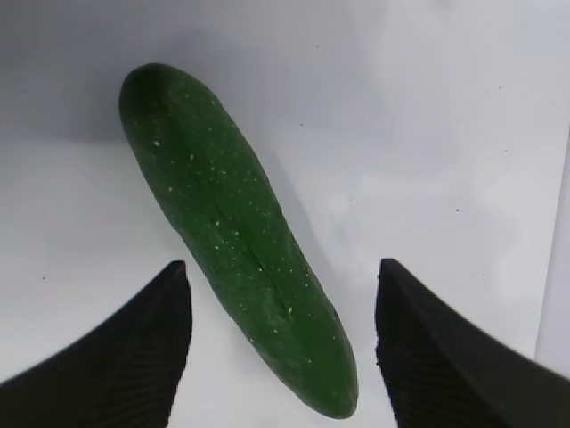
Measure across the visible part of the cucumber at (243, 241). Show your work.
Physical span ≈ 3.9 cm
Endpoints: (199, 267), (284, 218)
Span in the image = sqrt((284 - 199)^2 + (267 - 218)^2) = 98 px
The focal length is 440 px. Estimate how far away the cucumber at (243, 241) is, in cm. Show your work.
Depth = focal length * physical span / span in the image = 440 * 3.9 / 98 = 17.5 cm
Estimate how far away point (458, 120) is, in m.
0.260
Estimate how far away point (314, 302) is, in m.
0.177
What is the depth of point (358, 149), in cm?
23.5
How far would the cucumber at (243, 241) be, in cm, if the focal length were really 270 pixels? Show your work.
Depth = focal length * physical span / span in the image = 270 * 3.9 / 98 = 10.7 cm
